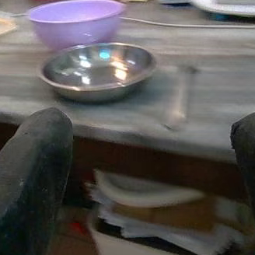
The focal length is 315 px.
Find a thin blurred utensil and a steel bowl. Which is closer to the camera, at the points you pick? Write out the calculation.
Thin blurred utensil: at (180, 99), depth ≈ 32.8 cm
Steel bowl: at (99, 69), depth ≈ 39.2 cm
Depths: 32.8 < 39.2
Closer to the camera: thin blurred utensil
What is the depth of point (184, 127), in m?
0.285
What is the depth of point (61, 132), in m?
0.088
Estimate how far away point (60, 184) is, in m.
0.086
